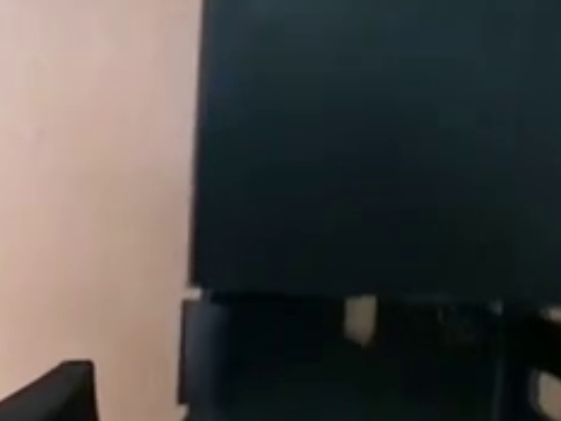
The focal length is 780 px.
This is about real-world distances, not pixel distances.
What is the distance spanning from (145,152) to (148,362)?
0.112 ft

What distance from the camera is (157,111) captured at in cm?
12.8

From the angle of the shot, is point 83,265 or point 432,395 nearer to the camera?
point 432,395

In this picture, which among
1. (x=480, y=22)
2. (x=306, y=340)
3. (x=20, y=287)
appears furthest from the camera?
(x=20, y=287)

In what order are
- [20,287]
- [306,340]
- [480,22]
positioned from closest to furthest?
[480,22] < [306,340] < [20,287]

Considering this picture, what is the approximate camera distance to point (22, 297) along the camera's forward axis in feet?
0.417

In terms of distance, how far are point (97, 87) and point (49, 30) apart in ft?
0.039

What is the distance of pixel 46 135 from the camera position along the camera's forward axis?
0.418ft

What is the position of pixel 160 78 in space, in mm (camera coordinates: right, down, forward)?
(-19, -21, 128)

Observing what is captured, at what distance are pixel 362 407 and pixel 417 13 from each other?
0.055 m

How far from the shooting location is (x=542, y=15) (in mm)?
78

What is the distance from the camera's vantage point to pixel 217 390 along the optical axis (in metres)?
0.105

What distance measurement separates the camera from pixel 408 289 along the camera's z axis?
0.257 feet

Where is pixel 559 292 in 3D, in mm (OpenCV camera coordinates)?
(28, 8, 78)

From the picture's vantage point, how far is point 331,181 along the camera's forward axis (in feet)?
0.256

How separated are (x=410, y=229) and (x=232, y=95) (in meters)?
0.022

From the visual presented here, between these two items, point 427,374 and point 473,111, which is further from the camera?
point 427,374

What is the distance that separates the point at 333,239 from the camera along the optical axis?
78 millimetres

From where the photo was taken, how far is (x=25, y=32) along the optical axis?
12.8 cm

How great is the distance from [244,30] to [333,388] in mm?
52

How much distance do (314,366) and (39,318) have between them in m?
0.049

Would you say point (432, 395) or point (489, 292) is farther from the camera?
point (432, 395)

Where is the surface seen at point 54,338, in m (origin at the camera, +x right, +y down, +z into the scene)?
(-0.037, 0.021, 0.127)
